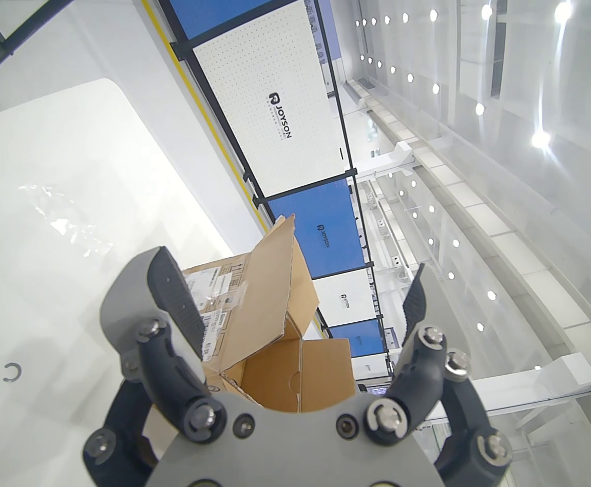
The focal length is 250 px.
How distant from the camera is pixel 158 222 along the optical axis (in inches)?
18.67

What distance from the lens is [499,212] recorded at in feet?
16.869

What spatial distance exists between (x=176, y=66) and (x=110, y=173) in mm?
2047

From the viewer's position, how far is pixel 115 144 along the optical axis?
41.9 cm

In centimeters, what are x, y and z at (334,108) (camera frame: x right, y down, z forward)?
(38.9, -137.6, 251.3)

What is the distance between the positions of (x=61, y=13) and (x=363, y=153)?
23.475 ft

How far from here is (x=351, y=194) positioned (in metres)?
2.796

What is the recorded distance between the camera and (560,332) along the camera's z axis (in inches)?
152.69

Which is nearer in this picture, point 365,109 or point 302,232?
point 302,232

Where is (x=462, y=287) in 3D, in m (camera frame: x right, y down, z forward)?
(4.169, 1.093, 5.965)

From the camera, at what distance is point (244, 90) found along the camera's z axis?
2.144 m

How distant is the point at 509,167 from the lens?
4721 millimetres

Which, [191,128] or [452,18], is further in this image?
[452,18]

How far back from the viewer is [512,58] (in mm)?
3897

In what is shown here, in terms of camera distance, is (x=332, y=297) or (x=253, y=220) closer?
(x=253, y=220)

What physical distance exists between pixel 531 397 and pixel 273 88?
638.6cm

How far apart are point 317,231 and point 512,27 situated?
4.836 m

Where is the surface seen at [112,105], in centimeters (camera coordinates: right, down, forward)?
(-33.3, -25.0, 43.6)

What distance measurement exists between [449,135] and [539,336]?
4831mm

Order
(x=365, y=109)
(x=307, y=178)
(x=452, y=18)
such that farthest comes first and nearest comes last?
(x=365, y=109)
(x=452, y=18)
(x=307, y=178)

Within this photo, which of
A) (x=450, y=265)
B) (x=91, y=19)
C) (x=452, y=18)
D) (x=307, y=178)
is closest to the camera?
(x=91, y=19)

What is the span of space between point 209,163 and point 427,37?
6600 mm

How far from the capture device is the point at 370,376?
534.4cm
